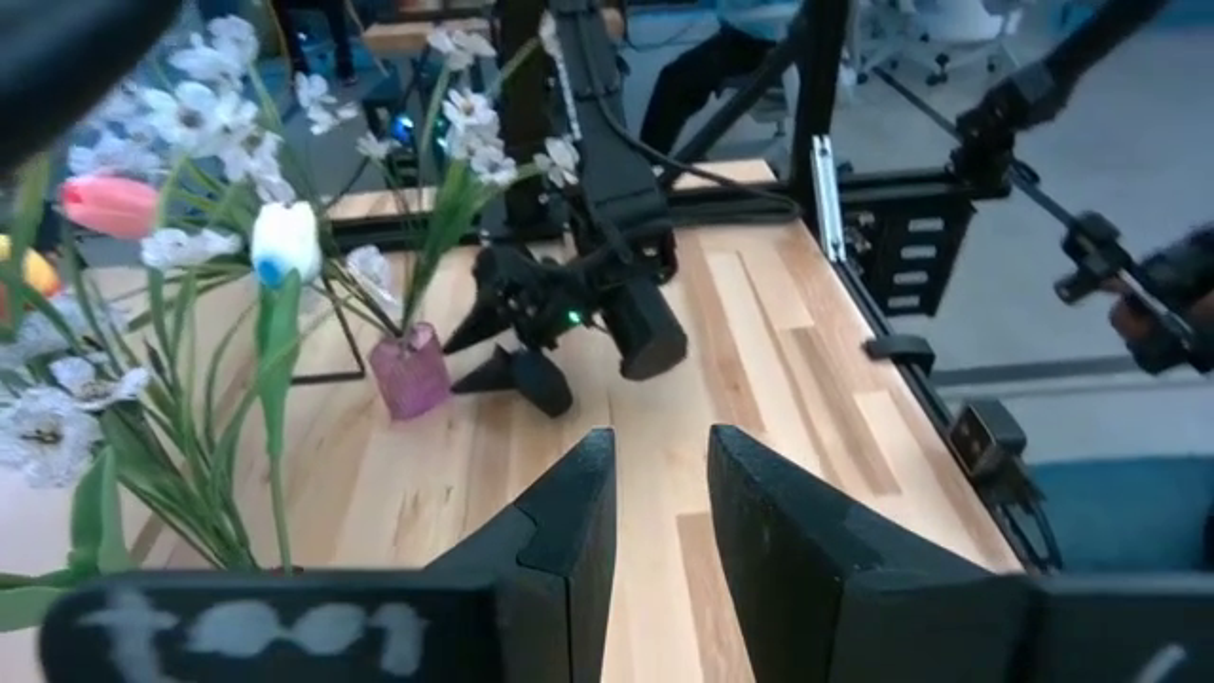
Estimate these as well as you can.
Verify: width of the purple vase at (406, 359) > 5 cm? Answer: Yep.
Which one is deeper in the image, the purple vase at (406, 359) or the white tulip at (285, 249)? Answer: The purple vase.
